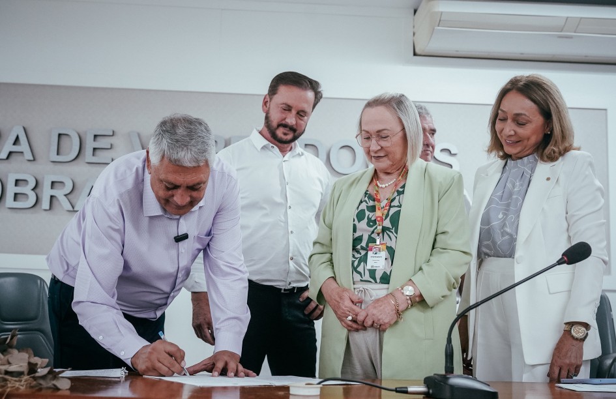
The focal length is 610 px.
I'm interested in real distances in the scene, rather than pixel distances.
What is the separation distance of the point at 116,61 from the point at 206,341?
2530 millimetres

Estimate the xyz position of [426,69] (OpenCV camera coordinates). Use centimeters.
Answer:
(88, -97, 452)

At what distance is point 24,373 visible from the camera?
1.38 meters

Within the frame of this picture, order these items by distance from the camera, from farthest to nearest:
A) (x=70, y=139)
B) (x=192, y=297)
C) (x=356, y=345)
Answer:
(x=70, y=139) → (x=192, y=297) → (x=356, y=345)

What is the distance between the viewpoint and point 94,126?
4.38 metres

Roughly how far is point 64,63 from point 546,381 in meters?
3.82

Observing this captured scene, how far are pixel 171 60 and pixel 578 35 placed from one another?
2.93m

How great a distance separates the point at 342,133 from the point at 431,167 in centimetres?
216

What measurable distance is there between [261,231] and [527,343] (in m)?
1.36

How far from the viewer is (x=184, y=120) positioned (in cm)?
202

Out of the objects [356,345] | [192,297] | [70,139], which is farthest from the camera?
[70,139]

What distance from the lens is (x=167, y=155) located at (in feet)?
6.35

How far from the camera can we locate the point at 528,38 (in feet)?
14.3

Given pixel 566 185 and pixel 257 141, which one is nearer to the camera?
pixel 566 185

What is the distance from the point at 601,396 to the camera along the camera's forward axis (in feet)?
5.08

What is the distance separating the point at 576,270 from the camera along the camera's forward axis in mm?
2229

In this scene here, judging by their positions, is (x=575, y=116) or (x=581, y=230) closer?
(x=581, y=230)

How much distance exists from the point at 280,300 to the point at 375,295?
2.90 ft

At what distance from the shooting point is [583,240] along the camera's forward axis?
2211 millimetres

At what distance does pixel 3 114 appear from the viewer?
172 inches

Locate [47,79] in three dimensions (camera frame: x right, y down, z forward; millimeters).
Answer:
(-1880, -869, 4402)

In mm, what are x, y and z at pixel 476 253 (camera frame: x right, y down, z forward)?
(679, 217, 2459)

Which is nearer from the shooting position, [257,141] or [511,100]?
[511,100]
